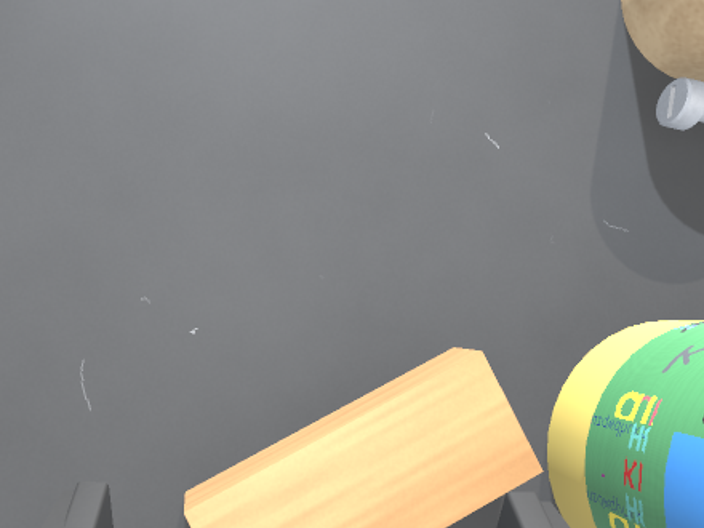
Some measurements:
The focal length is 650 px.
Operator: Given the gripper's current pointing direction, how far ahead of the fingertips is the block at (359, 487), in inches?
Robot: 0.3
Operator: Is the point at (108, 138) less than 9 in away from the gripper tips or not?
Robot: Yes.
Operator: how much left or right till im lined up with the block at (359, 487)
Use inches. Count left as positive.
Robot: -0.4
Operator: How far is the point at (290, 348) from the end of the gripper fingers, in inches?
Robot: 1.5
